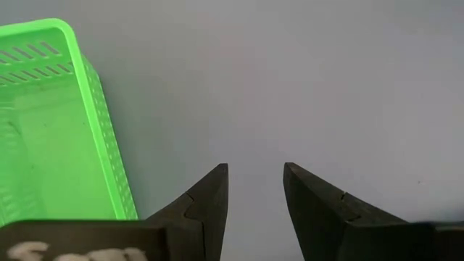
The green basket at (63, 180) lies roughly 136 millimeters from the fingertips.
